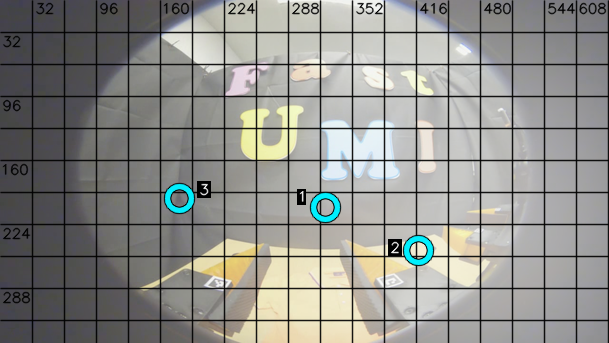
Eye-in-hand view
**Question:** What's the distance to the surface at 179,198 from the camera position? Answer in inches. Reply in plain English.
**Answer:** Roughly 31.4 inches from the viewpoint.

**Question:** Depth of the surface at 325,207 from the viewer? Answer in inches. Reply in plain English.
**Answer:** 26.7 inches, roughly.

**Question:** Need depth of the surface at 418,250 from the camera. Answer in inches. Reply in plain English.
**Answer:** Roughly 18.5 inches.

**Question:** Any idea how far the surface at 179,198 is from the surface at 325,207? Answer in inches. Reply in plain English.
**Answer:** Straight line: 39.2 inches.

